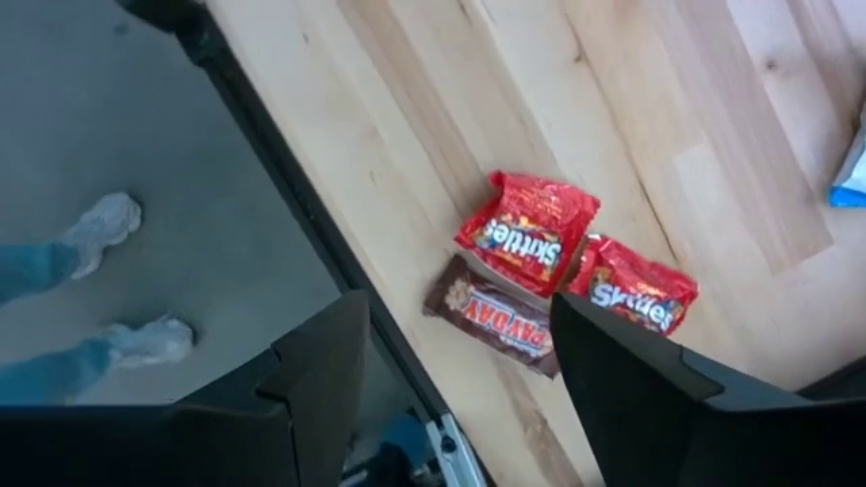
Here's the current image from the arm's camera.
The side-to-side move that centers the gripper on the brown PayDay bar is 2.2 cm to the right.
The range from the camera to the brown PayDay bar is 26.3 cm.
